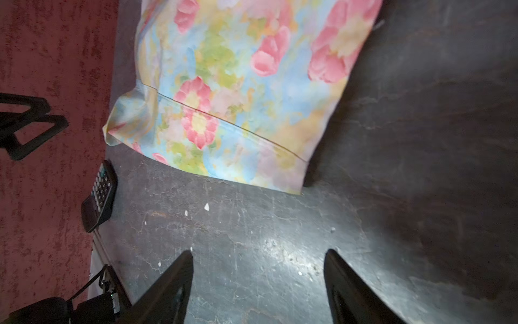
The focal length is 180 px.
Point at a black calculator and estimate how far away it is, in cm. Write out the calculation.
Position in the image: (96, 206)
Opposite edges: (86, 230), (114, 171)
Span in the image = sqrt((114 - 86)**2 + (230 - 171)**2) = 65 px
Actual span ~ 15.7 cm
Distance from the camera = focal length * actual span / span in the image = 180 * 15.7 / 65 = 43.5 cm
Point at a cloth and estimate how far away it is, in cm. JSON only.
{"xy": [243, 66], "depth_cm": 15.7}
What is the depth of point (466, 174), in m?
0.091
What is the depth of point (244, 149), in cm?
15.9
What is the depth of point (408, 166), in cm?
10.5
